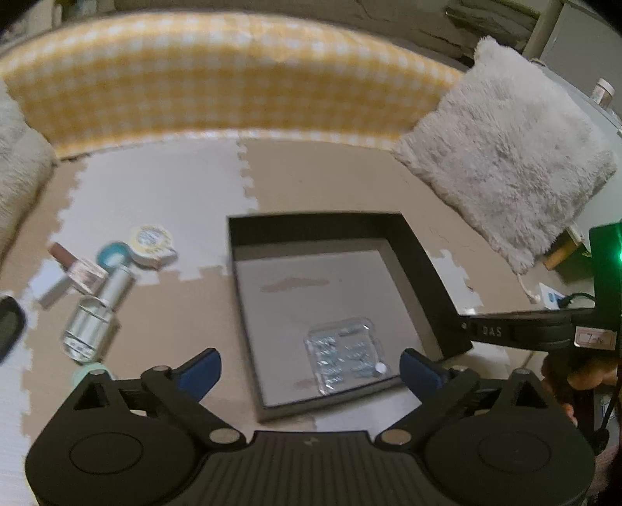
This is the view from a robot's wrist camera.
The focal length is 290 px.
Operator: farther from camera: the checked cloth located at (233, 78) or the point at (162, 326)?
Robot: The checked cloth located at (233, 78), it's more distant.
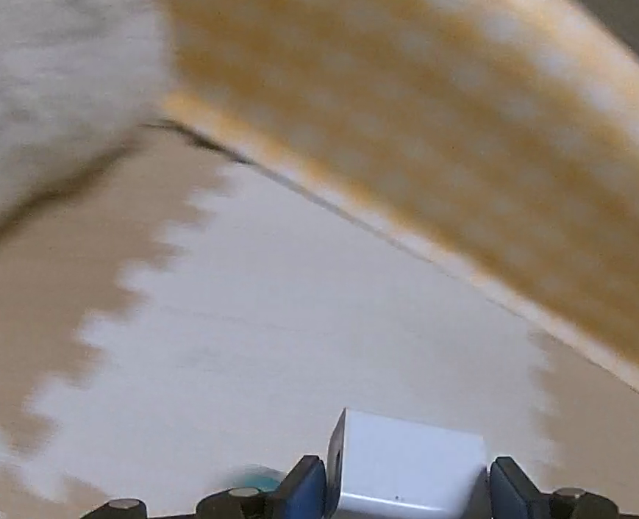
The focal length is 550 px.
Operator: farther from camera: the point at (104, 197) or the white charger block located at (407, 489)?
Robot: The point at (104, 197), it's more distant.
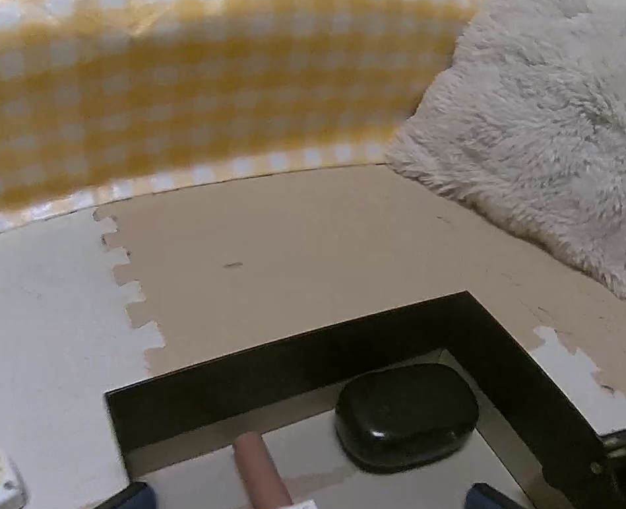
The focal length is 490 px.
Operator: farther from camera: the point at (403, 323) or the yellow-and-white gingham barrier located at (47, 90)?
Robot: The yellow-and-white gingham barrier located at (47, 90), it's more distant.
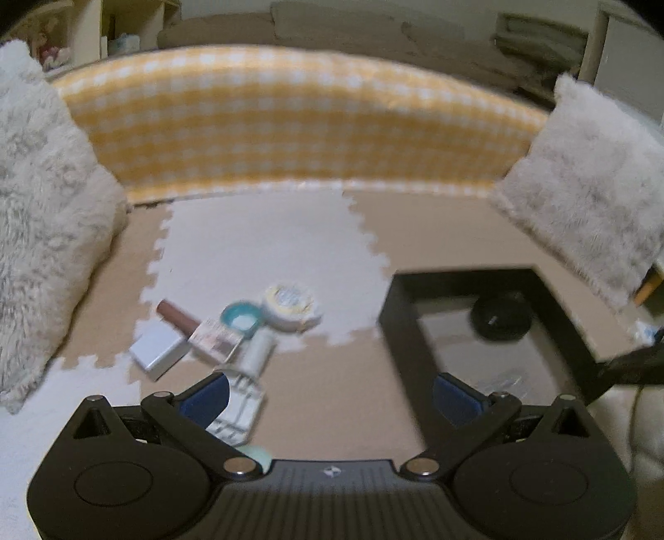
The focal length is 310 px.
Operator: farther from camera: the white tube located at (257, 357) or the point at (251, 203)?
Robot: The point at (251, 203), it's more distant.
